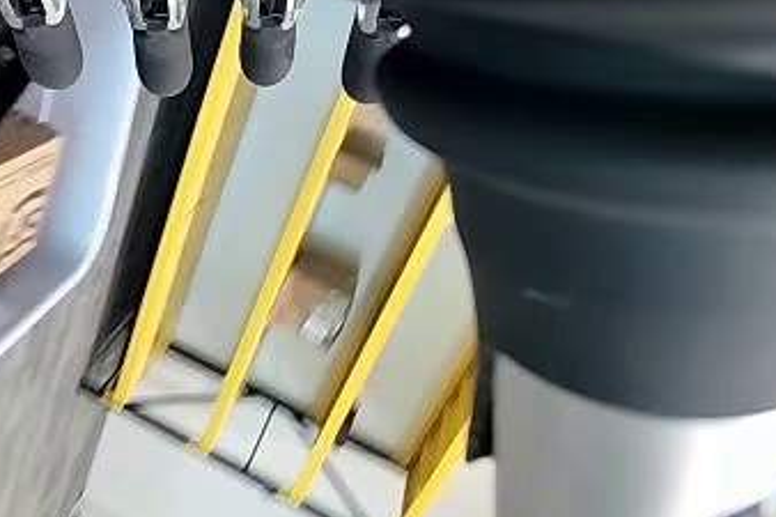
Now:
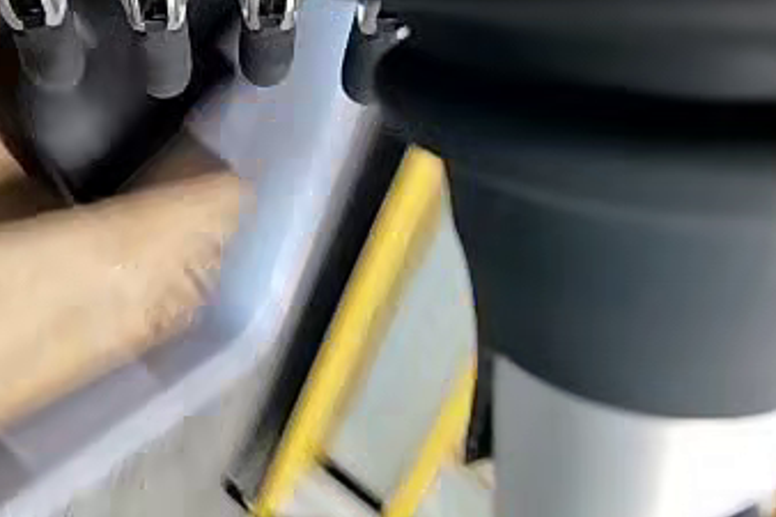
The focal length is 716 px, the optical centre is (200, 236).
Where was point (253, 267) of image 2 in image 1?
[81, 199]
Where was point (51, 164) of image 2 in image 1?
out of view
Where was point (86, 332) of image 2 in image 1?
out of view
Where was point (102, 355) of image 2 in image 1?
out of view
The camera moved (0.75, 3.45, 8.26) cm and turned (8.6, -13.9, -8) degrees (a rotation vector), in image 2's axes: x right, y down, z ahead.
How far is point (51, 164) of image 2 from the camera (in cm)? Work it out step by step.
Same point in image 1: out of view, so can't triangulate
Depth ≈ 37.4 cm
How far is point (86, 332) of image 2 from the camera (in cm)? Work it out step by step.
Same point in image 1: out of view, so can't triangulate
Depth ≈ 44.5 cm
